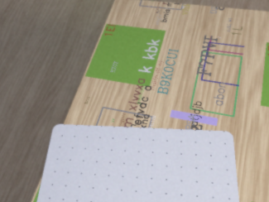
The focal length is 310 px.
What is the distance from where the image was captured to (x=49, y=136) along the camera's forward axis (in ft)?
4.600

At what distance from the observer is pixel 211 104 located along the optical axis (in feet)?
1.663

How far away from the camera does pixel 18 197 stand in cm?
123.9

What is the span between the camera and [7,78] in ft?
5.296

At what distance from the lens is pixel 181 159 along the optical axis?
0.454 m

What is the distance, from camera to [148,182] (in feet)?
1.428

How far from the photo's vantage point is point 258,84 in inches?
20.68

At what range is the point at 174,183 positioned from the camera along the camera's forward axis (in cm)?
43.4

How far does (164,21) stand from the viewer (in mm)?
618

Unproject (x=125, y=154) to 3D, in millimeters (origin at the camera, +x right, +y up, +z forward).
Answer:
(-14, -81, 461)
